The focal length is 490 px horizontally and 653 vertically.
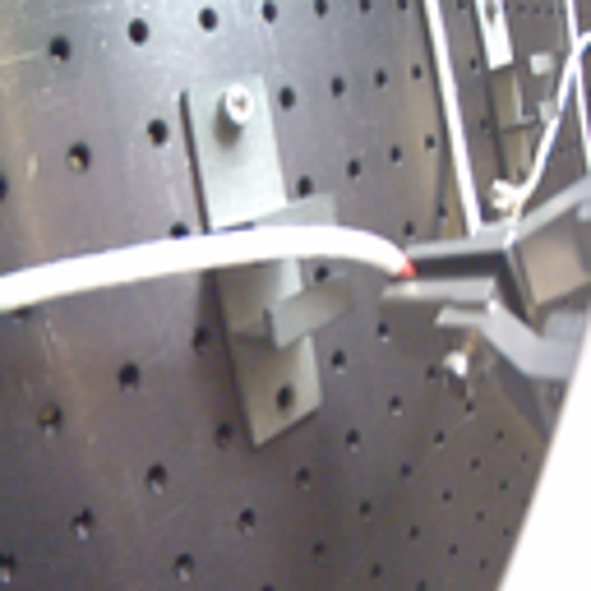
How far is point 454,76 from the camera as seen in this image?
22.0 centimetres

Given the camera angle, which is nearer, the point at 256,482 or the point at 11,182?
the point at 11,182

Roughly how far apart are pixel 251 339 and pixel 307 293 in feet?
0.063

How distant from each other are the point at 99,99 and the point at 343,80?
0.306 ft

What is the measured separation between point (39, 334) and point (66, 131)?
42 mm

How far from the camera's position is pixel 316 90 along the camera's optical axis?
0.170 meters

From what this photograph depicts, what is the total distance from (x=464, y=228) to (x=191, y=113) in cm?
14.0

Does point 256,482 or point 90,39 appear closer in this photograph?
point 90,39

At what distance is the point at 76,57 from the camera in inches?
4.74

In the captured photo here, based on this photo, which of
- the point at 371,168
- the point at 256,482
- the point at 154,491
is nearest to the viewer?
the point at 154,491

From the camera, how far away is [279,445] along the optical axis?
0.162 meters

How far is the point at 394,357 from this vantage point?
195 millimetres

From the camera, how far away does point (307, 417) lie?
169 millimetres

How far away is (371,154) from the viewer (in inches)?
7.34

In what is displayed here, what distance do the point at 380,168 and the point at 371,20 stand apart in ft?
0.156

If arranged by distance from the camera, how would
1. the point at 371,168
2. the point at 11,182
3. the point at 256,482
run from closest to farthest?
the point at 11,182 → the point at 256,482 → the point at 371,168

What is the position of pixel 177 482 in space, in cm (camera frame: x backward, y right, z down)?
(-14.0, -3.7, 4.2)

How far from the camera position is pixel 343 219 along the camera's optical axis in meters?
0.178

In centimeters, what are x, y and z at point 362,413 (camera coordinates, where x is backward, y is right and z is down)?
(-18.4, 2.4, 3.3)

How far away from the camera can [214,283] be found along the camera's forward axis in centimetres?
14.7

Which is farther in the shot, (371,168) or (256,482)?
(371,168)

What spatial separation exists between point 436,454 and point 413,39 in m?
0.142

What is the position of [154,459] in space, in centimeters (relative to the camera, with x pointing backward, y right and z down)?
(-13.6, -4.3, 3.6)
